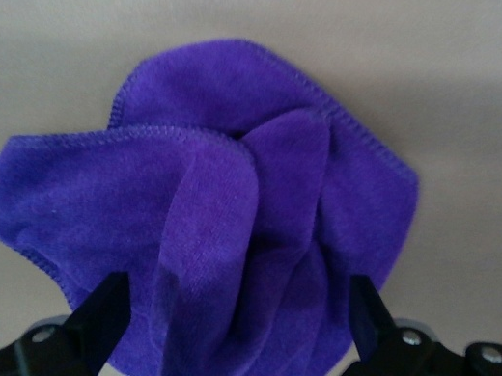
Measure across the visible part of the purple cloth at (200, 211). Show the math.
Physical size ≈ 14.7 cm
Edge pixels: (108, 127), (347, 345)
Size in the image = sqrt((347 - 108)^2 + (345 - 127)^2) = 323 px
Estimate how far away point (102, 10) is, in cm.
15.9
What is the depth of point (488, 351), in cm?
9.6
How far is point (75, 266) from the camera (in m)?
0.17
